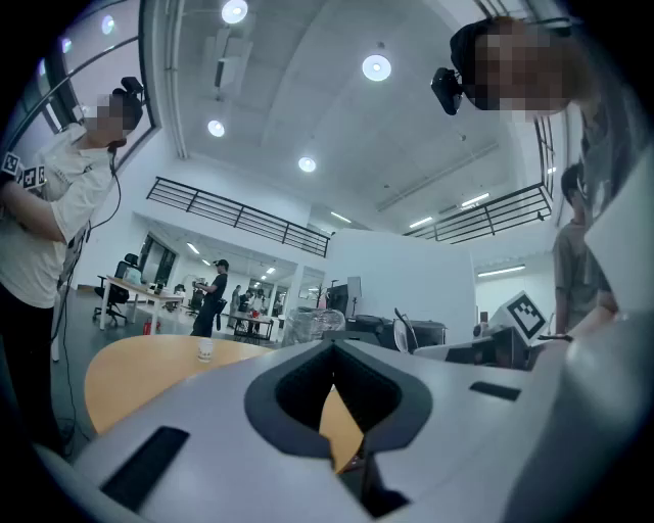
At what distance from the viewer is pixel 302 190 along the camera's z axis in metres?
5.190

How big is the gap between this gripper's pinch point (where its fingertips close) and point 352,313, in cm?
298.8

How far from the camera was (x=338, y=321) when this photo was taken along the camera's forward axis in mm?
1583

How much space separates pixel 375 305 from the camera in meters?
2.644

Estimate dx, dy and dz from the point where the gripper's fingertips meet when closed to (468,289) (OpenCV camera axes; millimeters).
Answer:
(1724, 296, 1417)

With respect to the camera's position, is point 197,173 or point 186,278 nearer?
point 197,173

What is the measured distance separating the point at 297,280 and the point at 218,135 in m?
4.668

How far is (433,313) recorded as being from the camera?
1.800m

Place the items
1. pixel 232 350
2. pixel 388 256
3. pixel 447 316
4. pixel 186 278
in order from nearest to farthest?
pixel 232 350
pixel 447 316
pixel 388 256
pixel 186 278

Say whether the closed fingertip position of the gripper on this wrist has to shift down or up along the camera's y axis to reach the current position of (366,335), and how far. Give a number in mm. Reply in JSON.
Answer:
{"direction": "down", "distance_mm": 571}

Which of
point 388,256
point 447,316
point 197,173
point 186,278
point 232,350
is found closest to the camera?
point 232,350

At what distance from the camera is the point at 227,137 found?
133.55 inches

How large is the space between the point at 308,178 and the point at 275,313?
5358 millimetres

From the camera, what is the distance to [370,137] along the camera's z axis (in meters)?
3.543

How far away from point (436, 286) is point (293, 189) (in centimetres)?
492.7

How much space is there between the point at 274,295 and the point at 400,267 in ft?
17.324

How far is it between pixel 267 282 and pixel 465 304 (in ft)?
21.585

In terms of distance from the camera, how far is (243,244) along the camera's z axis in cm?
378.3

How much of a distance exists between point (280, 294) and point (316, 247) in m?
2.942

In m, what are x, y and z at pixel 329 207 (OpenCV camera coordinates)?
(-0.004, -2.049, 5.666)

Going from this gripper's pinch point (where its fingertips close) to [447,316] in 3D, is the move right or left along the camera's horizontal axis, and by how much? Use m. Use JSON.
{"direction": "right", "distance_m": 1.499}

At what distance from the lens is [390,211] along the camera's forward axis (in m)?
6.041

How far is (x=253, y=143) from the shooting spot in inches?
147.09

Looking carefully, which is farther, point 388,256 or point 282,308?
point 282,308

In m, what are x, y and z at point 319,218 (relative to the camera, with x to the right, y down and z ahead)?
(-0.419, -1.778, 6.119)

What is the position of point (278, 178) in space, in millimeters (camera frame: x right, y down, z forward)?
(-1774, -2902, 4824)

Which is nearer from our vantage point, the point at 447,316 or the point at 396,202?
the point at 447,316
